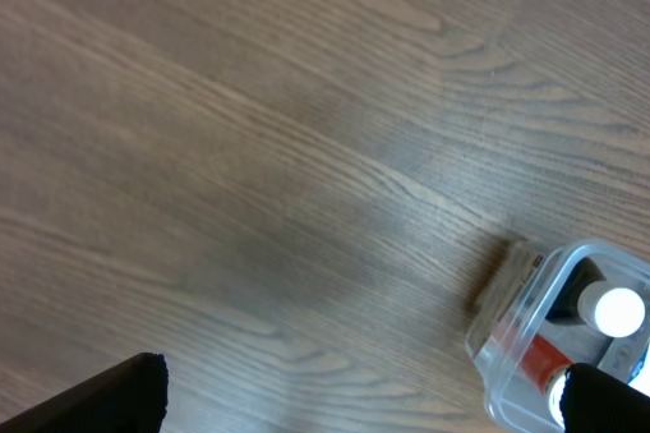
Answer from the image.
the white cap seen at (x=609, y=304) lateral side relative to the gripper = right
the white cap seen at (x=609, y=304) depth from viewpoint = 9.3 in
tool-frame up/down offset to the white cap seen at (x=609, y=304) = down by 2.7 in
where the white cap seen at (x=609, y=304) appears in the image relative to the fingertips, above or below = above
